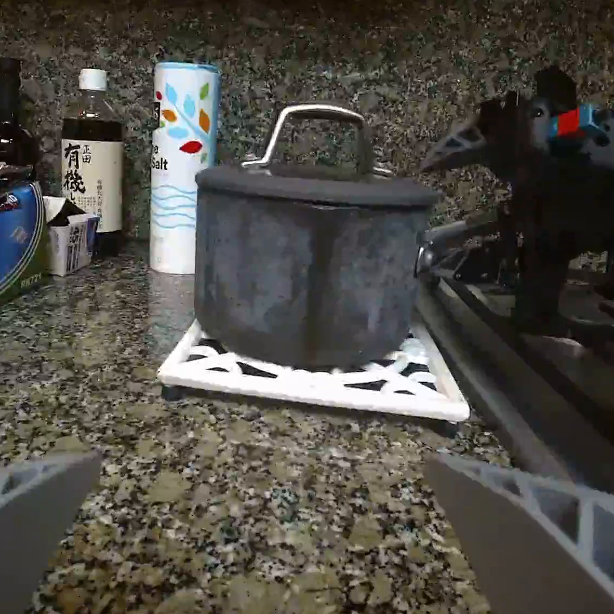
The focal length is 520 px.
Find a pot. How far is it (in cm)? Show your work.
Position in the image: (305, 247)
Edge pixels: (197, 212), (415, 258)
Size in the image = sqrt((415 - 197)**2 + (258 - 212)**2) = 223 px
Actual size ~ 13.2 cm
Depth = focal length * actual size / size in the image = 520 * 13.2 / 223 = 30.8 cm
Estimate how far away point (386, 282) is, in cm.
29.8
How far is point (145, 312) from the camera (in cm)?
43.8
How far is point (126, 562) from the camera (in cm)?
18.4
